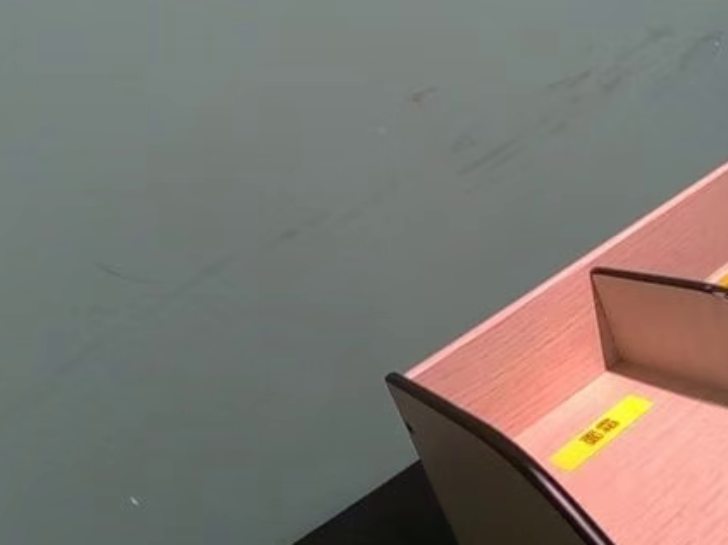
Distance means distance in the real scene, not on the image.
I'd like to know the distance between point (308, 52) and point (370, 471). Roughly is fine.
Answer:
27 centimetres
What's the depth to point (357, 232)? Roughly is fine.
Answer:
42 centimetres
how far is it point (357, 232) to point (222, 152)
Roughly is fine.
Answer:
10 centimetres
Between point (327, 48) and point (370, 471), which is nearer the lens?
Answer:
point (327, 48)
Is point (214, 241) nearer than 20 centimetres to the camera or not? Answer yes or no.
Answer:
no
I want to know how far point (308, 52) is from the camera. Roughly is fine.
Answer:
39 centimetres
